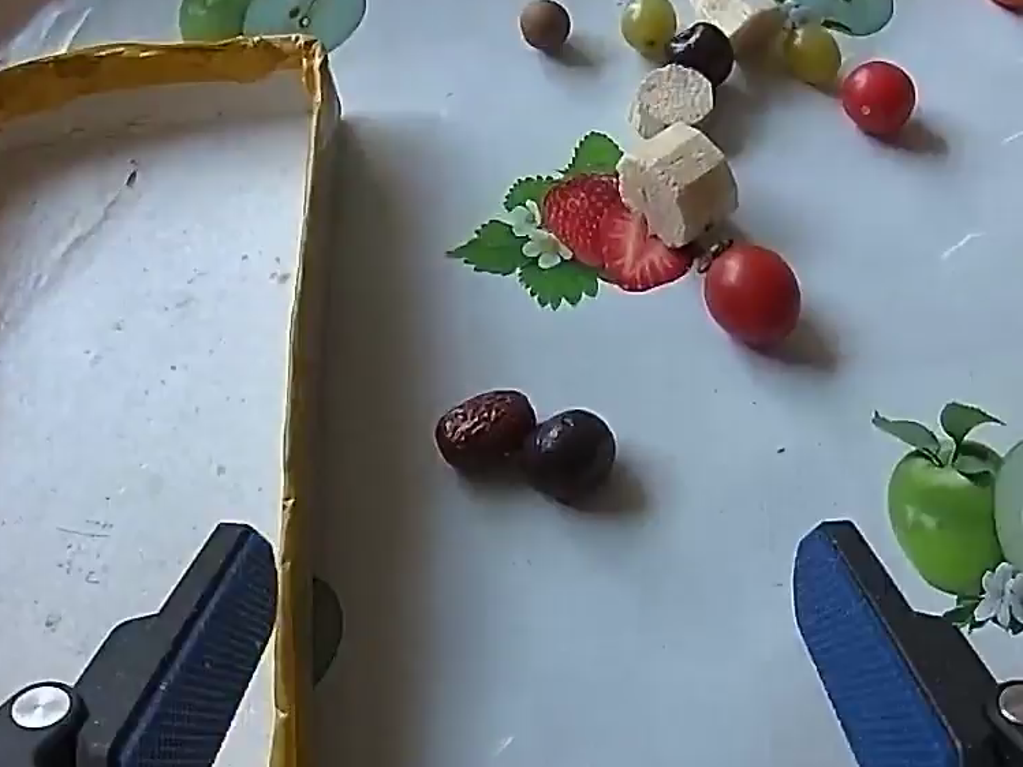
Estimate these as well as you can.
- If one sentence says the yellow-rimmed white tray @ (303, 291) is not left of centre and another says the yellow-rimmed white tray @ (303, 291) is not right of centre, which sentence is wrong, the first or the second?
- the first
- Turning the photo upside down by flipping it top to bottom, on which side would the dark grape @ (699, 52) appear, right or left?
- right
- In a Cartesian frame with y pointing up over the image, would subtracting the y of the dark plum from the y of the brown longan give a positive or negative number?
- positive
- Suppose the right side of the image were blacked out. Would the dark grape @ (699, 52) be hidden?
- yes
